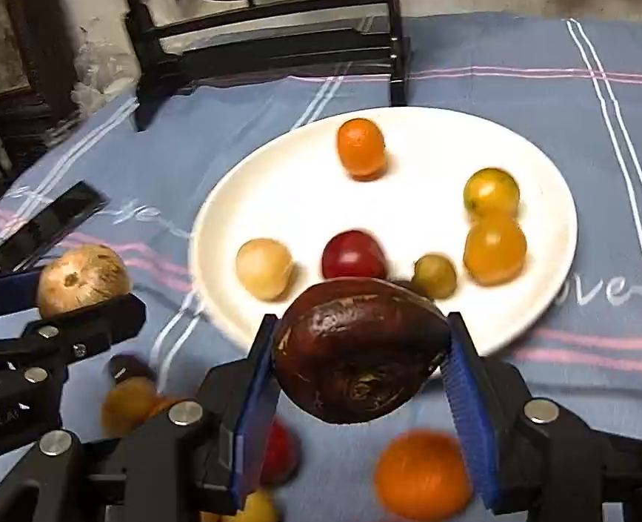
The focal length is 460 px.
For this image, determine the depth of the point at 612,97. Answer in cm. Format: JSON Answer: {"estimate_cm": 35.4}
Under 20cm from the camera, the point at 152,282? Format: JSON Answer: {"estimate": false}
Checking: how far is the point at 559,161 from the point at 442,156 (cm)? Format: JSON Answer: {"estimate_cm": 9.7}
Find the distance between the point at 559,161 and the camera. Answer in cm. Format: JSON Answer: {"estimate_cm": 32.0}
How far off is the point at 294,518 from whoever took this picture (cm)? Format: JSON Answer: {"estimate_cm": 19.9}
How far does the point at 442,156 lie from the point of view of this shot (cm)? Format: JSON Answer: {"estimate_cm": 35.0}
